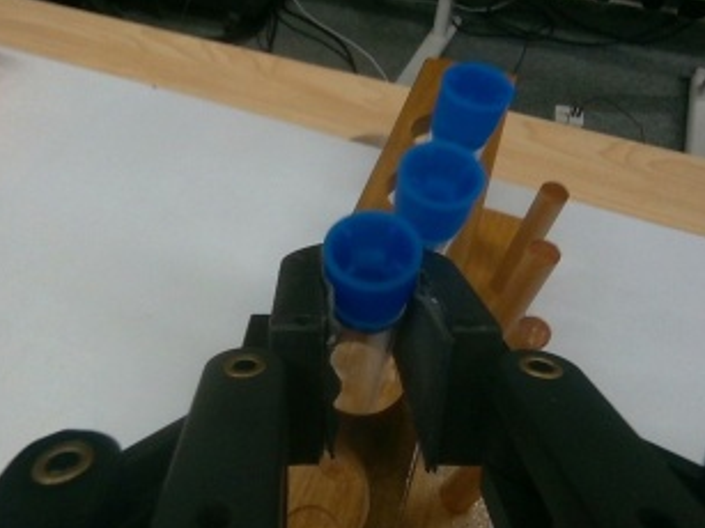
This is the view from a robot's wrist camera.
<question>Not the pixel distance, the real one: how far is the spot at x=200, y=127 from the spot at x=524, y=109?
a. 1287 mm
b. 840 mm</question>
<answer>a. 1287 mm</answer>
<question>How far from the camera would you say the spot at x=200, y=127 is?
a. 204 mm
b. 296 mm</question>
<answer>b. 296 mm</answer>
<question>Range to the spot at x=102, y=83?
a. 643 mm
b. 1293 mm
c. 2603 mm
d. 319 mm</question>
<answer>d. 319 mm</answer>
<question>Compute the depth of the spot at x=3, y=154 in camera coordinates.
a. 95 mm
b. 273 mm
c. 161 mm
d. 56 mm</question>
<answer>b. 273 mm</answer>
<question>I want to know how far the spot at x=148, y=37 is from the camera.
a. 818 mm
b. 396 mm
c. 192 mm</question>
<answer>b. 396 mm</answer>
